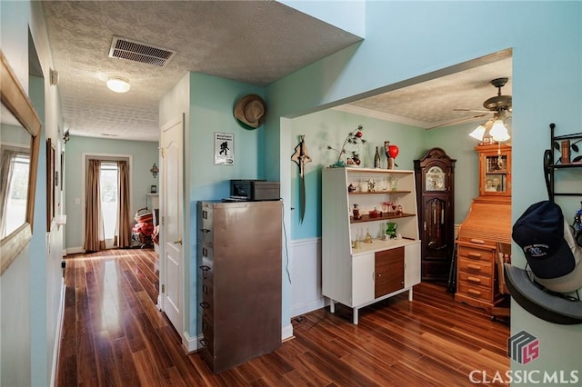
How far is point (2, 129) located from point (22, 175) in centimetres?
28

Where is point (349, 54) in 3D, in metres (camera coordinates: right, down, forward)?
(0.42, -0.99, 2.10)

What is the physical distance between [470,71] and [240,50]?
77.9 inches

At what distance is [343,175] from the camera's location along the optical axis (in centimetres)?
322

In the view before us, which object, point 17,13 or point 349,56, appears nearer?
point 17,13

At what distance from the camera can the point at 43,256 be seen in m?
1.64

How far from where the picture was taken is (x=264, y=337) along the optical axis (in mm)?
2564

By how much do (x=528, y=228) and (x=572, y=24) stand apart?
81 cm

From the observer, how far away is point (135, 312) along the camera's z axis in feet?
11.0

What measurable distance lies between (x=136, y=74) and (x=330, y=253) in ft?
8.58

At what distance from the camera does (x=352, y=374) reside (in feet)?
7.53

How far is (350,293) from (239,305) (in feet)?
4.10

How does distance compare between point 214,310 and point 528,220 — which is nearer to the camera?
point 528,220

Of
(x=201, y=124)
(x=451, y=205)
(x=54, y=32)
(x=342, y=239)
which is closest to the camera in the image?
(x=54, y=32)

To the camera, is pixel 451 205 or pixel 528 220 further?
pixel 451 205

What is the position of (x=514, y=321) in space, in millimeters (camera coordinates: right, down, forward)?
(986, 564, 1305)

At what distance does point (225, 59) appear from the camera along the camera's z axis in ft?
7.58

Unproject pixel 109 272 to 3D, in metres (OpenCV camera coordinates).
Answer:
(-3.02, 1.31, 4.91)

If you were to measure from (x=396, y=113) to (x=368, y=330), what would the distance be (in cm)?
280

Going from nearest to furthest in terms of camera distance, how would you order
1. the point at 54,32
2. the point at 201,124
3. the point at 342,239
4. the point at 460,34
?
the point at 460,34 → the point at 54,32 → the point at 201,124 → the point at 342,239

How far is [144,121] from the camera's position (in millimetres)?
4559

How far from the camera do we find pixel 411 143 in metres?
4.61

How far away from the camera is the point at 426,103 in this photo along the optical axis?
3.58m
